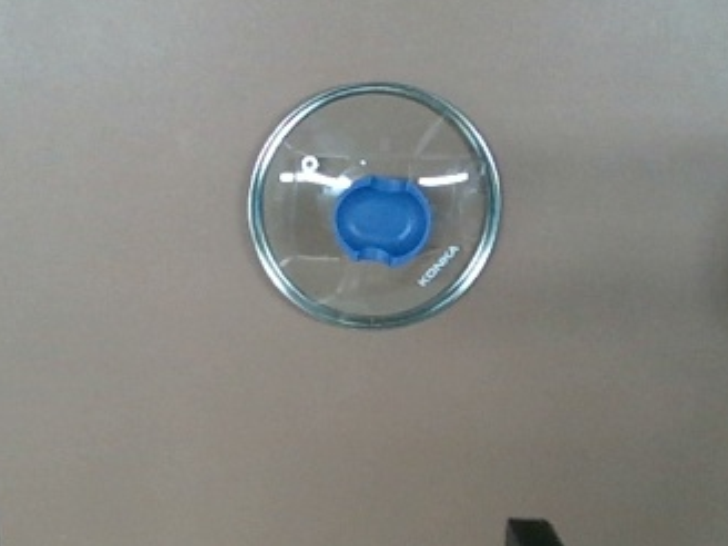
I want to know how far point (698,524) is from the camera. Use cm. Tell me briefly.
In this image, the depth of point (698,524) is roughly 68 cm.
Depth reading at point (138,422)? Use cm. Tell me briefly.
The distance between the lens and point (138,422) is 62 cm.
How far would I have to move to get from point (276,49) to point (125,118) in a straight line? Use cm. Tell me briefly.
The distance separating point (276,49) and point (125,118) is roughly 11 cm.
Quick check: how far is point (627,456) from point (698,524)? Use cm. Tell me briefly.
The 3D distance between point (627,456) and point (698,524) comes to 8 cm.
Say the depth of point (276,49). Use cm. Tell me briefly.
Point (276,49) sits 57 cm from the camera.
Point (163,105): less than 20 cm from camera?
no
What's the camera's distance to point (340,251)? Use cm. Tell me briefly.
The z-distance from the camera to point (340,251) is 60 cm.
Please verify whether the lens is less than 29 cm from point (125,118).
no
